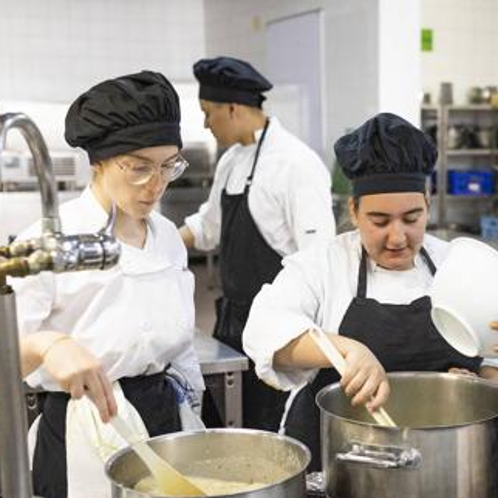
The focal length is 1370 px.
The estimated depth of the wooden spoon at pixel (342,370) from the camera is 272 cm.
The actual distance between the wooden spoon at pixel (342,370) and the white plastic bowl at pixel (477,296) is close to 32 cm.
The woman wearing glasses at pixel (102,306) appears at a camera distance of 298 cm.
